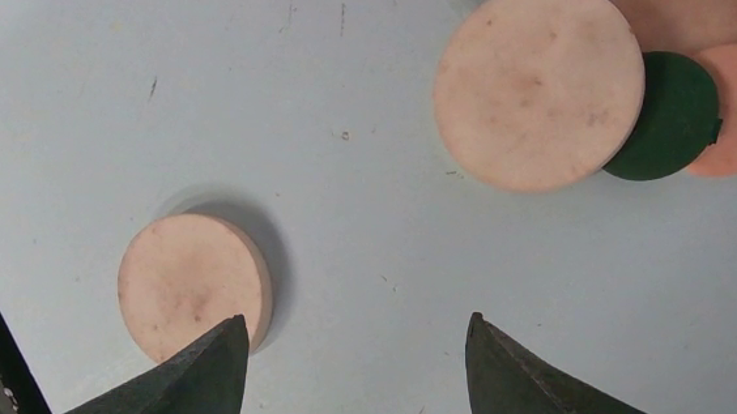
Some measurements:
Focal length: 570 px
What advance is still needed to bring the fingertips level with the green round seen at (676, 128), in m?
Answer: approx. 0.104 meters
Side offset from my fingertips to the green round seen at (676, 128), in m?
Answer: right 0.130 meters
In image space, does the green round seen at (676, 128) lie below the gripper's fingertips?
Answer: no
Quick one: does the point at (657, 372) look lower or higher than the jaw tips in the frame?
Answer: lower
